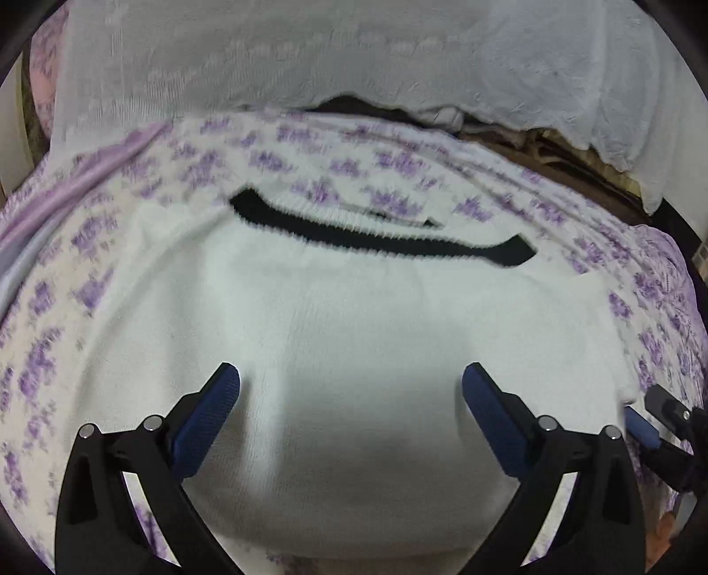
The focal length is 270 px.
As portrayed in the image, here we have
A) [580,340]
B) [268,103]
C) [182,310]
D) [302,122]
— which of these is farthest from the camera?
[268,103]

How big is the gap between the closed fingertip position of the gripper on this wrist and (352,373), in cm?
1.1

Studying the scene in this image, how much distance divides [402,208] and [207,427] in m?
0.25

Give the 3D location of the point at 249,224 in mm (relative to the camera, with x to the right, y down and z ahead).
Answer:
(-74, -49, 187)

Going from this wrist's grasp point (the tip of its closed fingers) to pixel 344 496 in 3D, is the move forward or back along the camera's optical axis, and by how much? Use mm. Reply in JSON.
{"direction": "back", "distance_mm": 35}

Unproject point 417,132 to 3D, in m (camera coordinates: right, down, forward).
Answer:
(0.110, -0.260, 0.385)

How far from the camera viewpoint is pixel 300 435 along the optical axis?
0.11 meters

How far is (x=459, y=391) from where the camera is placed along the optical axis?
136 millimetres

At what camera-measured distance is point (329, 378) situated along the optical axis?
0.13 metres

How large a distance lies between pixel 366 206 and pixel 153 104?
62.0 cm

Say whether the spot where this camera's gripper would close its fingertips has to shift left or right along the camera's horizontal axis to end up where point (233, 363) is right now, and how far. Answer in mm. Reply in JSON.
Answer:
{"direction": "left", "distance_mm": 61}

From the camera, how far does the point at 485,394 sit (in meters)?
0.09

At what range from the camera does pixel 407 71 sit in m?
0.40

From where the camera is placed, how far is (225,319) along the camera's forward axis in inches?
5.78

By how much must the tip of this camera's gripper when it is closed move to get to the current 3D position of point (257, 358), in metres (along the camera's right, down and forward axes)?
(-0.049, 0.001, 0.005)

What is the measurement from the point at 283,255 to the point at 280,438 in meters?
0.12

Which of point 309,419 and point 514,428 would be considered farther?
point 309,419

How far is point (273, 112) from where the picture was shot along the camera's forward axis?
40.5cm

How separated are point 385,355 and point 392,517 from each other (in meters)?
0.09

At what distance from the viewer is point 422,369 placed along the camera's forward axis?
0.471 feet

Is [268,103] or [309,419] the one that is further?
[268,103]

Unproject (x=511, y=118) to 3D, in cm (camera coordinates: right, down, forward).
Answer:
(33.3, -35.6, 40.4)

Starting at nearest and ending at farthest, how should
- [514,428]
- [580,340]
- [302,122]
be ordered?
1. [514,428]
2. [580,340]
3. [302,122]

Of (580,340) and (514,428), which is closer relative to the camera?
(514,428)

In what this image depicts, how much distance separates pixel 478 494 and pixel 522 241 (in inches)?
8.61

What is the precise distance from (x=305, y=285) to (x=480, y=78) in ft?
1.77

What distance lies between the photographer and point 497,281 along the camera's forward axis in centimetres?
18.7
